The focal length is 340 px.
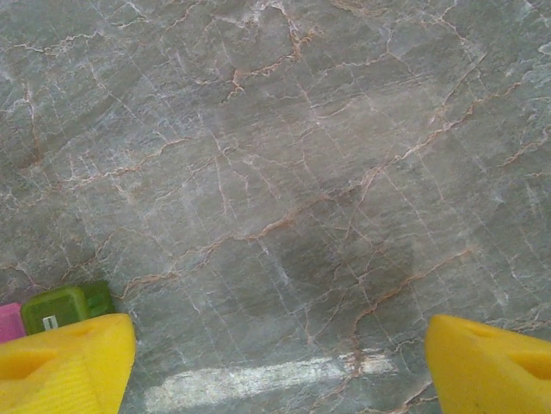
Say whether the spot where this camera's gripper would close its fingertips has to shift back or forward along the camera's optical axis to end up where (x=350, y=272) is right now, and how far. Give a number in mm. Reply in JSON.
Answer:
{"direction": "forward", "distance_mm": 55}

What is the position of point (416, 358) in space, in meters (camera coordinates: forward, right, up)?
(0.145, 0.059, -0.067)

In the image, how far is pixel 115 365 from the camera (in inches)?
3.32

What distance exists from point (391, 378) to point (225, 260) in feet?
0.294

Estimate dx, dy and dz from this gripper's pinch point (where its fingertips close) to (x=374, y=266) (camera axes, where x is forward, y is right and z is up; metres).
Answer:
(0.054, 0.041, 0.008)

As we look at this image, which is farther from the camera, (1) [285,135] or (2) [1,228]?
(2) [1,228]

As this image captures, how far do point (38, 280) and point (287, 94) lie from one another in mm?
156

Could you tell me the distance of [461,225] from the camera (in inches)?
5.58

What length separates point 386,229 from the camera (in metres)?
0.146

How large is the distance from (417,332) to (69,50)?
21.2 centimetres

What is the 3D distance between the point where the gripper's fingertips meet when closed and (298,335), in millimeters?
64

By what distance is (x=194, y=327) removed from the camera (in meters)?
0.159

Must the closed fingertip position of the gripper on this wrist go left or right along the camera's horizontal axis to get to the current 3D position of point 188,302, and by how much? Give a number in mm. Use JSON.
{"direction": "left", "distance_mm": 43}

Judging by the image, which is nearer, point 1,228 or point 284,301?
point 284,301

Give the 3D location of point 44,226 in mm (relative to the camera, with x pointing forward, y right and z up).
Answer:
(169, -119, -11)

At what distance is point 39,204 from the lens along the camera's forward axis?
170 mm

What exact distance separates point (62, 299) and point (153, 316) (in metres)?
0.040

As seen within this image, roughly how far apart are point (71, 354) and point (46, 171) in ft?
0.440

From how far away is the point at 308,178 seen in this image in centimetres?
15.1

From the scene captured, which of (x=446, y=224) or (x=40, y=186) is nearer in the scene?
(x=446, y=224)

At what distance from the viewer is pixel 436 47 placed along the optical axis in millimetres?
142

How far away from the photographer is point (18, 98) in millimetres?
171

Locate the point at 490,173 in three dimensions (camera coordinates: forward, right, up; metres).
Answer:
(0.140, 0.089, 0.013)

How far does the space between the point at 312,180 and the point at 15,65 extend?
16.3 cm

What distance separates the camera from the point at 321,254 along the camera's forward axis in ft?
0.492
